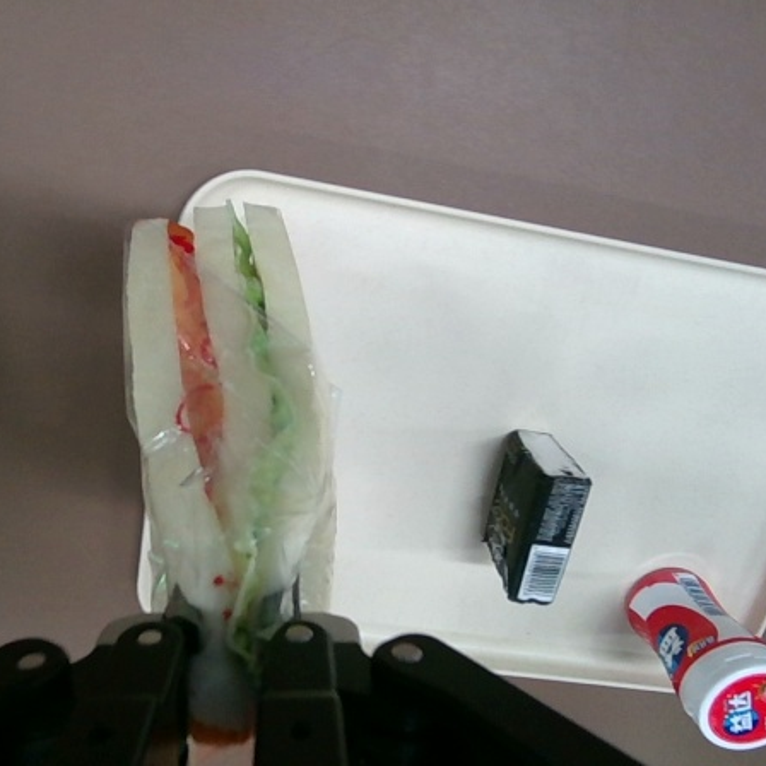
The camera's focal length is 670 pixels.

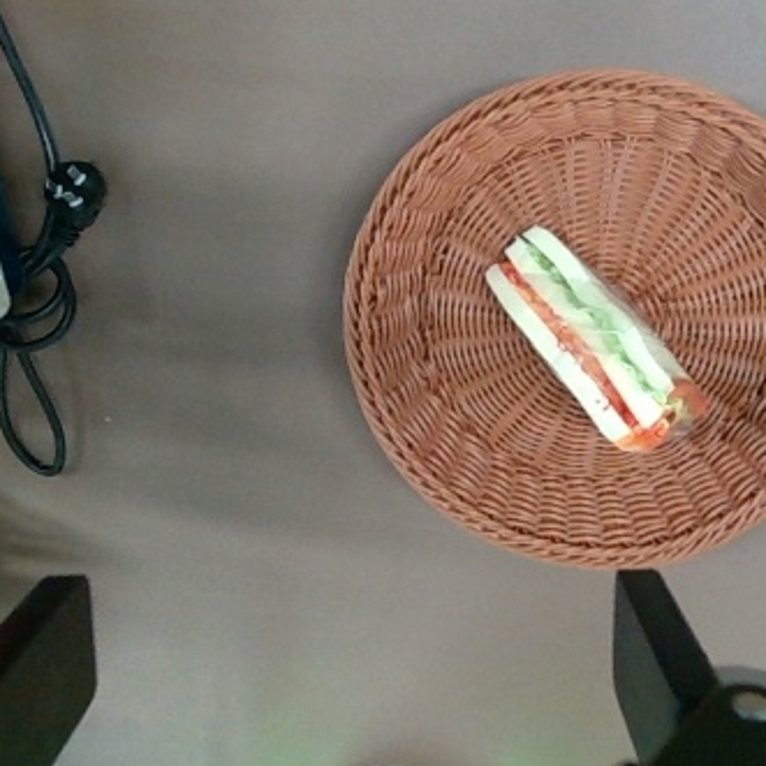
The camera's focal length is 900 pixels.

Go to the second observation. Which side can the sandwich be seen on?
Right.
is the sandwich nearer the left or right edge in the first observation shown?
Left.
